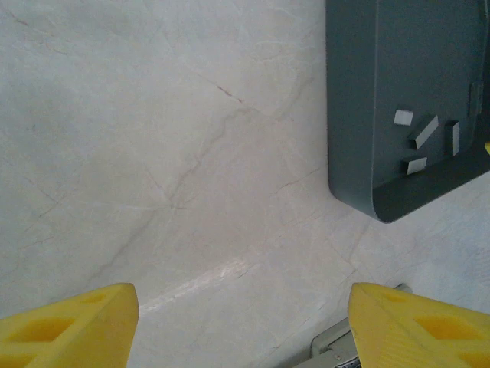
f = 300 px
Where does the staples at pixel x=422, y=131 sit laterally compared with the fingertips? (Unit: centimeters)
16.5 cm to the right, roughly.

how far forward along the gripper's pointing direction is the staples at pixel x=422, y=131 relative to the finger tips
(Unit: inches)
Still 7.7 in.

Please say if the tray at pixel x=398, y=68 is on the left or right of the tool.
My answer: right.

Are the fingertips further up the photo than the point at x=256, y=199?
No.

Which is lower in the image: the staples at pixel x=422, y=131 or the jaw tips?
The jaw tips are lower in the image.

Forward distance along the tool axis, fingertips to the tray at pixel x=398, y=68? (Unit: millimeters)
194 mm in the pointing direction.

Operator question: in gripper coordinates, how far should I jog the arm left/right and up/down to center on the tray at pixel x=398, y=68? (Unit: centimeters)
Move the gripper 13.0 cm to the right and 5.1 cm up.

